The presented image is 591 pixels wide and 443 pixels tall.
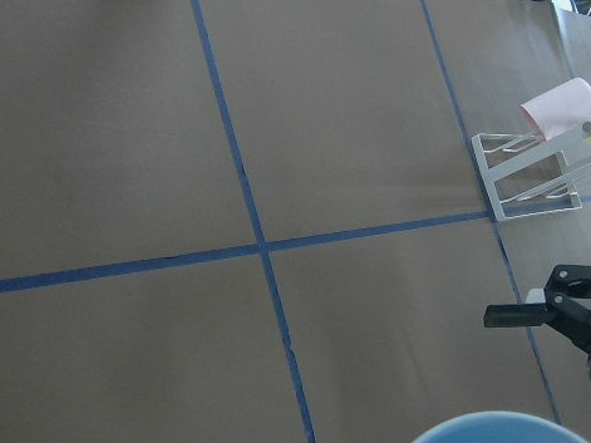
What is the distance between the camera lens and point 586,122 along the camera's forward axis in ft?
2.304

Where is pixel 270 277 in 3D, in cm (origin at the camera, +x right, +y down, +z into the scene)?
(-2.5, 5.6, 58.0)

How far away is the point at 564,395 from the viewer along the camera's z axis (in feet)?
2.591

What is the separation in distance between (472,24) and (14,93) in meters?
0.731

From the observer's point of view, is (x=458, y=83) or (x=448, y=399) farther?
(x=458, y=83)

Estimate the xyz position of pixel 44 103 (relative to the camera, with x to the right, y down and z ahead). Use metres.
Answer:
(-0.212, -0.100, 0.510)

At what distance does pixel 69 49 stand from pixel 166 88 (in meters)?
0.091

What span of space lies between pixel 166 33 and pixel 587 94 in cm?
53.6

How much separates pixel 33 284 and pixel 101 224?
0.244 feet

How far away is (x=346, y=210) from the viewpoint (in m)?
0.668

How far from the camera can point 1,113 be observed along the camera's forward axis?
19.20 inches

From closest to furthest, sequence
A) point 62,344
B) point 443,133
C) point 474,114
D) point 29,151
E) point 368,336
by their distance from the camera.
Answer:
1. point 62,344
2. point 29,151
3. point 368,336
4. point 443,133
5. point 474,114

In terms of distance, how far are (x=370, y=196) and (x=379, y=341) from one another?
0.175 m

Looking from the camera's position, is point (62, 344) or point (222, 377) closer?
point (62, 344)

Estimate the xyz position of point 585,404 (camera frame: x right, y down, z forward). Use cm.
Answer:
(41.8, 26.4, 81.2)

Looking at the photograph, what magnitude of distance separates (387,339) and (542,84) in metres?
0.642

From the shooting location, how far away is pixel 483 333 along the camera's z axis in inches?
28.97

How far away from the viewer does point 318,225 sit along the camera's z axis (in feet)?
2.087

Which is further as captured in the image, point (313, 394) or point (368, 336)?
point (368, 336)

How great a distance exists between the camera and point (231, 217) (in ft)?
1.895

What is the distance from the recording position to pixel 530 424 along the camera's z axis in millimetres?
222

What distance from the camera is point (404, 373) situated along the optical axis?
2.102ft

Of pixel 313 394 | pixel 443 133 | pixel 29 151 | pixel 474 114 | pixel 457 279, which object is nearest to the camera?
pixel 29 151
